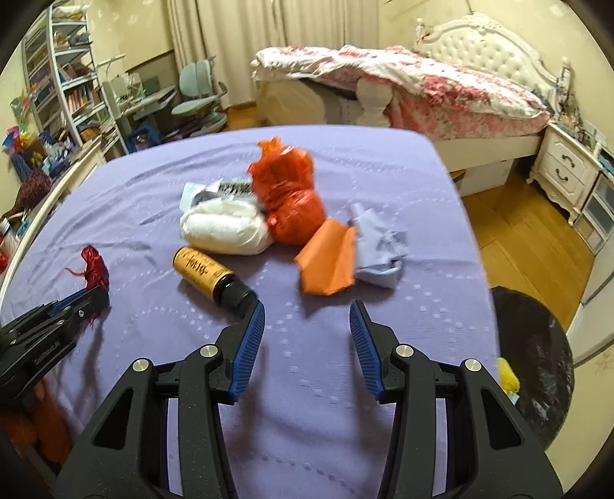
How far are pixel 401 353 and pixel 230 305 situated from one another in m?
0.10

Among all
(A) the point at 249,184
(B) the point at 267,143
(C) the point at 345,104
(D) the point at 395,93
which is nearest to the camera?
(A) the point at 249,184

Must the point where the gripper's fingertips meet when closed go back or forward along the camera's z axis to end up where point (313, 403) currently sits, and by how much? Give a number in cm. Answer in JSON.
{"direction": "back", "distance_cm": 2.5}

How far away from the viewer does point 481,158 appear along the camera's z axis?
84.9cm

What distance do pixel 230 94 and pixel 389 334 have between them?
2964 millimetres

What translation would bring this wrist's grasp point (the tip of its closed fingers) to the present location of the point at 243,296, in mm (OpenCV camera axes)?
(-38, -9, 3)

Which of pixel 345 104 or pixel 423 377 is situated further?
pixel 345 104

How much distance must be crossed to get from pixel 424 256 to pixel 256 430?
0.16 meters

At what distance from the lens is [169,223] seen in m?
0.21

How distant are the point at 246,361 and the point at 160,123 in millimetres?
2897

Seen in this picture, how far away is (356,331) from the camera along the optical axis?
4.20 inches

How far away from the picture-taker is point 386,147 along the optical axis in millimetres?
267

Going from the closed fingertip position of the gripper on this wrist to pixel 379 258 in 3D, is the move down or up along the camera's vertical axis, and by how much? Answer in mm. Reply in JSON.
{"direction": "up", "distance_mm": 30}

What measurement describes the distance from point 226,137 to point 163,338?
325 mm

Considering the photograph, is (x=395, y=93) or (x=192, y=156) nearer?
(x=192, y=156)

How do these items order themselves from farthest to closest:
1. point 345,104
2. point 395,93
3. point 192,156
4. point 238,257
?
point 345,104 > point 395,93 > point 192,156 > point 238,257

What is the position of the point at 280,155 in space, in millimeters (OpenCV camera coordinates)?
(-20, -68, 164)

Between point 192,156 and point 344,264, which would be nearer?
point 344,264

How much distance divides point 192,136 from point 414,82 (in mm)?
2034

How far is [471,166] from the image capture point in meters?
0.86

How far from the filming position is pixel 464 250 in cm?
15.6

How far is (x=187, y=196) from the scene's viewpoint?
19.9 centimetres

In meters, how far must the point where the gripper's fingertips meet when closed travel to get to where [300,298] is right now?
0.02

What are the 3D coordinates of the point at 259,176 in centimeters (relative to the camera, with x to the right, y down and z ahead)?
(-3.6, -5.2, 16.6)

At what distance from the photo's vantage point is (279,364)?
121mm

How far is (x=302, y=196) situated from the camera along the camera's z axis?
6.56 inches

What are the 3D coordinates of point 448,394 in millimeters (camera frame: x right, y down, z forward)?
(49, 51, 61)
